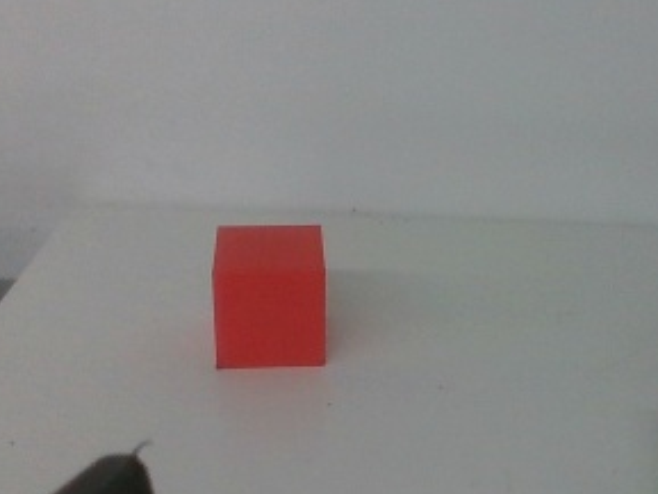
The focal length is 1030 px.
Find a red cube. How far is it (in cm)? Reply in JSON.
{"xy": [267, 256], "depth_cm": 48.4}
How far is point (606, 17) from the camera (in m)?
0.607
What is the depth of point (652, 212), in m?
0.667
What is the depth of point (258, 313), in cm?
48.3
